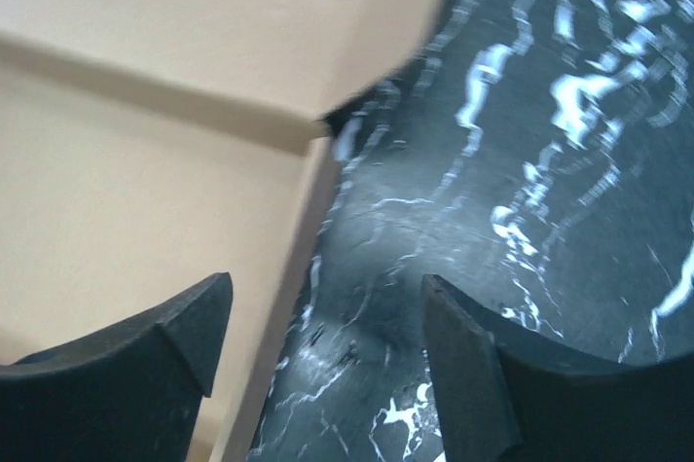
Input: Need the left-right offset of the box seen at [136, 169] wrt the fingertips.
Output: 12.0 cm to the left
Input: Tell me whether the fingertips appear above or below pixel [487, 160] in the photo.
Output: below
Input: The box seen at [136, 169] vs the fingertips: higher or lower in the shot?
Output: higher
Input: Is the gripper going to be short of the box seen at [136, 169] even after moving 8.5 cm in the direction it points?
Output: yes
